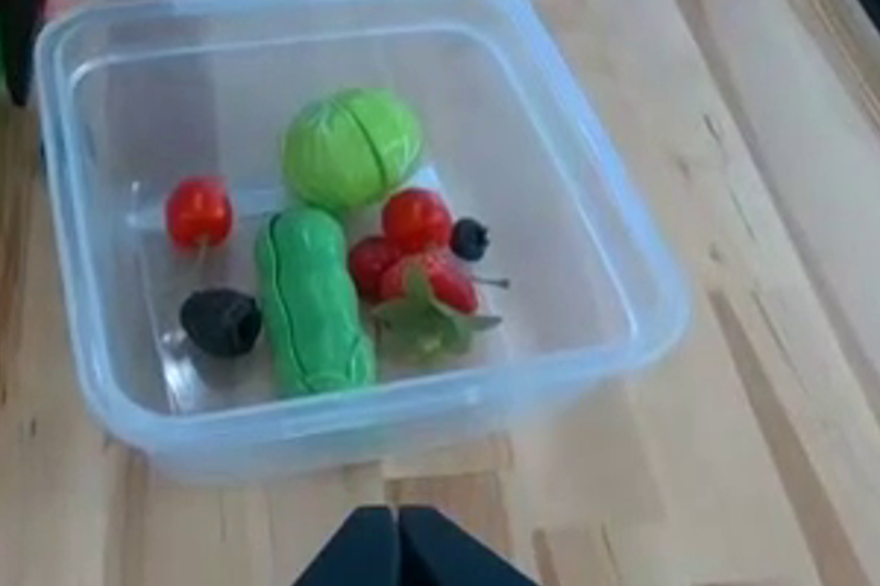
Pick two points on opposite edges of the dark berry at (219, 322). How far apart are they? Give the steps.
True size ~ 2.7 cm
Endpoints: (183, 322), (262, 322)
Size in the image = 262 - 183 = 79 px
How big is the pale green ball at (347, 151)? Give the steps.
True size ~ 5.0 cm
Endpoints: (287, 176), (417, 124)
Size in the image = sqrt((417 - 287)**2 + (176 - 124)**2) = 140 px
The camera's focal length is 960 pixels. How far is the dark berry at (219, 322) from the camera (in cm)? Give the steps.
Depth = focal length * true size / size in the image = 960 * 2.7 / 79 = 32.8 cm
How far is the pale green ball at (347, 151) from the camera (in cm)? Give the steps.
Depth = focal length * true size / size in the image = 960 * 5.0 / 140 = 34.3 cm
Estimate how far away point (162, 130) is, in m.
0.343
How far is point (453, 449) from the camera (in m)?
0.316
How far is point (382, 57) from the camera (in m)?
0.351
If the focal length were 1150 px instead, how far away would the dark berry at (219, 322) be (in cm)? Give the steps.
Depth = focal length * true size / size in the image = 1150 * 2.7 / 79 = 39.3 cm
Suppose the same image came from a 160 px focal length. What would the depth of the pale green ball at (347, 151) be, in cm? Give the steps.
Depth = focal length * true size / size in the image = 160 * 5.0 / 140 = 5.7 cm
